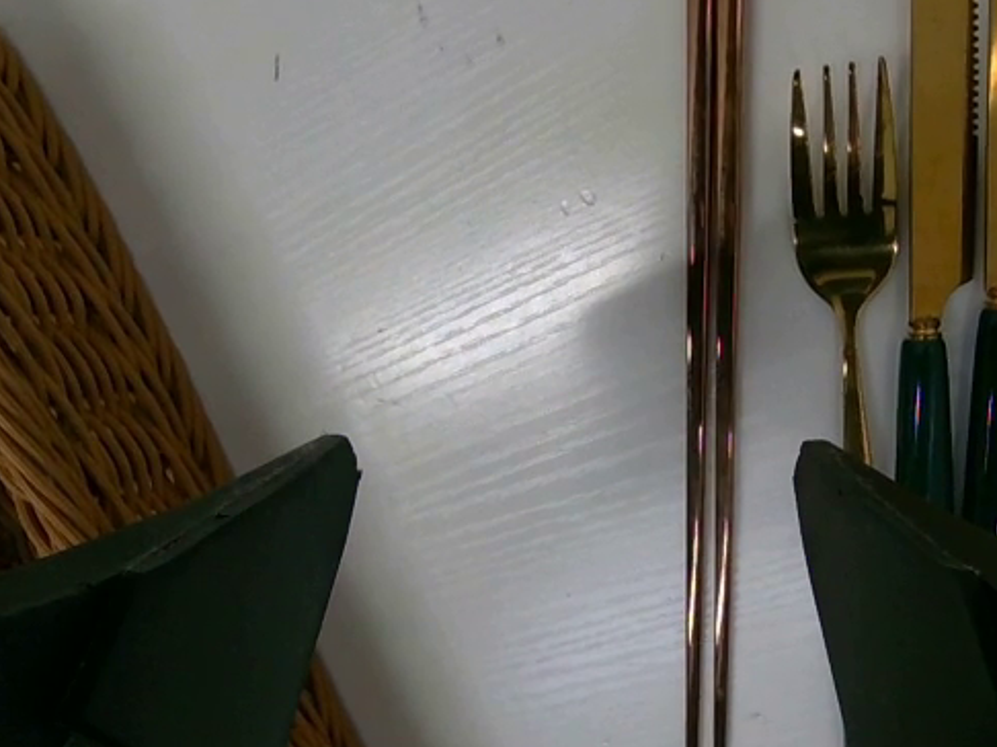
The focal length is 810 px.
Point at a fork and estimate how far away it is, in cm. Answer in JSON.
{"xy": [846, 247], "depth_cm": 19.2}
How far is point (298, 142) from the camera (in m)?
0.227
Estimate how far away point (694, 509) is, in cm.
21.8
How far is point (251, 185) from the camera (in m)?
0.234
